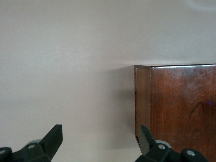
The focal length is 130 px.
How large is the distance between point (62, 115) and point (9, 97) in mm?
250

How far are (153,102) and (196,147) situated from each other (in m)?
0.212

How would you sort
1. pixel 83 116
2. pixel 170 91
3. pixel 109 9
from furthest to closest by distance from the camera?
1. pixel 83 116
2. pixel 109 9
3. pixel 170 91

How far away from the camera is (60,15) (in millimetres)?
547

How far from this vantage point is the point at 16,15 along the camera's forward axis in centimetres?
54.3

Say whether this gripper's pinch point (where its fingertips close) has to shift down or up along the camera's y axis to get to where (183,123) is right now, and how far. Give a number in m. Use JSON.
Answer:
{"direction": "down", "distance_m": 0.068}

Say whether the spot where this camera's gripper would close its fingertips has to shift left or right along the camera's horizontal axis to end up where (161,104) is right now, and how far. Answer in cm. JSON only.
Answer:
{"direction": "right", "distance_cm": 16.9}

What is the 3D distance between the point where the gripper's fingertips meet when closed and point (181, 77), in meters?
0.329

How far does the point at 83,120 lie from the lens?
24.34 inches

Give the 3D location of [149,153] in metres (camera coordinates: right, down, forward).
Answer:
(0.031, 0.054, 0.100)

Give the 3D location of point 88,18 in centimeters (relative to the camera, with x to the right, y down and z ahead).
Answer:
(-8.8, -27.3, 55.2)

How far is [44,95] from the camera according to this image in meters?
0.595

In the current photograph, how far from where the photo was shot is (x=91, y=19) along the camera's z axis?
553mm

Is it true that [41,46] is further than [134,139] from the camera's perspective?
No

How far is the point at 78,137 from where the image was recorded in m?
0.630

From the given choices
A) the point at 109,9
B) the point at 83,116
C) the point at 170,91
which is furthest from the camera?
the point at 83,116

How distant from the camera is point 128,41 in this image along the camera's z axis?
1.877 ft

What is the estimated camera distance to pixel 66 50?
22.44 inches

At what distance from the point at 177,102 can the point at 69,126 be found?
0.476m

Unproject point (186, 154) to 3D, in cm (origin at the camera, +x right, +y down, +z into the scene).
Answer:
(5.6, 5.2, 9.5)

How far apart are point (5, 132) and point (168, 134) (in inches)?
27.92

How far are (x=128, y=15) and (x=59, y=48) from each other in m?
0.328

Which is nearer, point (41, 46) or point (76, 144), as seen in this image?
point (41, 46)

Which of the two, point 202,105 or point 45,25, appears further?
point 45,25

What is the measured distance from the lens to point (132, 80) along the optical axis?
1.962 ft

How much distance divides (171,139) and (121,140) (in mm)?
282

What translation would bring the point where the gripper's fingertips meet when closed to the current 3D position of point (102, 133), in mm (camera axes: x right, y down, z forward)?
(-23, 183, 466)
